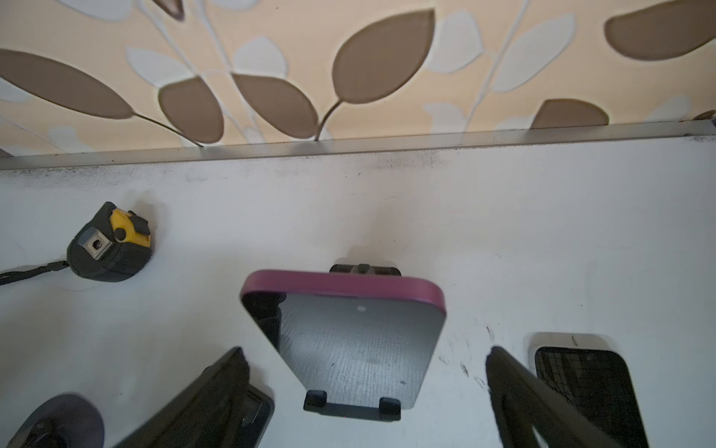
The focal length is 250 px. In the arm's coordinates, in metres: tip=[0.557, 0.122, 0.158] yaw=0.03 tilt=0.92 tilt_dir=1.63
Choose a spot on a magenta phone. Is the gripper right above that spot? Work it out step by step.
Magenta phone: pixel (360, 330)
Going straight down, the gripper lands at: (366, 358)
Error right in the image ~ -0.001 m
Error up in the image ~ 0.009 m
Image right, in the arm's axes = (cos(yaw), sin(yaw)) = (cos(0.03), sin(0.03)) = (1.000, 0.030)
Image up, in the arm's axes = (-sin(yaw), cos(yaw)) = (-0.030, 1.000)
Move = error right * image right + error up * image up = -0.001 * (1.000, 0.030) + 0.009 * (-0.030, 1.000) = (-0.001, 0.009) m
Target = tip + move = (0.557, 0.122) + (-0.001, 0.009) = (0.556, 0.131) m
Distance to move = sqrt((-0.001)**2 + 0.009**2) = 0.009 m
Lined up (within 0.02 m)? 0.009 < 0.02, so yes
